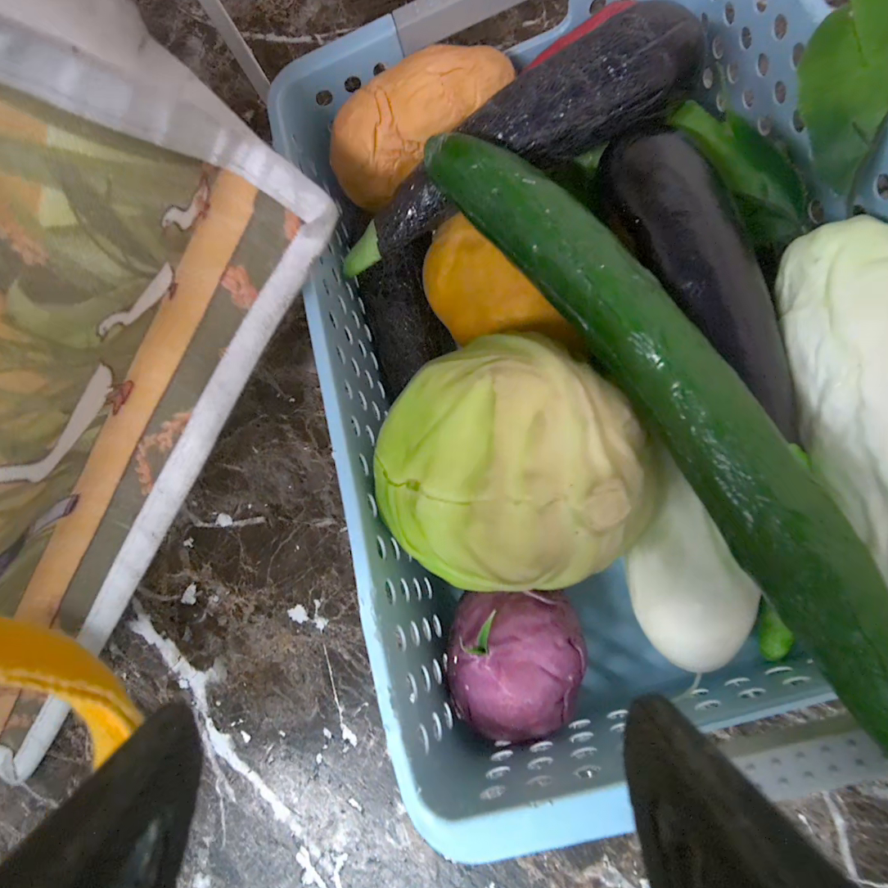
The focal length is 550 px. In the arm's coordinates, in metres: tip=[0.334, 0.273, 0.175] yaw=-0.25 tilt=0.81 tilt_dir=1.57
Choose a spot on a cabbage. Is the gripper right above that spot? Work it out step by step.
Cabbage: at (515, 485)
Going straight down, the gripper lands at: (485, 665)
Error right in the picture ≈ 0.017 m
Error up in the picture ≈ 0.050 m
Picture right, in the arm's axes = (cos(yaw), sin(yaw)) = (cos(-0.25), sin(-0.25)) = (0.969, -0.247)
Picture up, in the arm's axes = (-sin(yaw), cos(yaw)) = (0.247, 0.969)
Move = error right × picture right + error up × picture up = 0.017 × (0.969, -0.247) + 0.050 × (0.247, 0.969) = (0.029, 0.044) m
Goal = tip + move = (0.334, 0.273) + (0.029, 0.044) = (0.363, 0.317) m
Distance to move = √(0.029² + 0.044²) = 0.053 m
Lined up (within 0.02 m)? 0.053 ≥ 0.02, so no
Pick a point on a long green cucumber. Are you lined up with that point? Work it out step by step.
Long green cucumber: at (787, 533)
Going straight down, the gripper lands at: (485, 665)
Error right in the picture ≈ 0.085 m
Error up in the picture ≈ 0.034 m
Picture right, in the arm's axes = (cos(yaw), sin(yaw)) = (cos(-0.25), sin(-0.25)) = (0.969, -0.247)
Picture up, in the arm's axes = (-sin(yaw), cos(yaw)) = (0.247, 0.969)
Move = error right × picture right + error up × picture up = 0.085 × (0.969, -0.247) + 0.034 × (0.247, 0.969) = (0.091, 0.012) m
Goal = tip + move = (0.334, 0.273) + (0.091, 0.012) = (0.425, 0.285) m
Distance to move = √(0.091² + 0.012²) = 0.092 m
Lined up (within 0.02 m)? 0.092 ≥ 0.02, so no
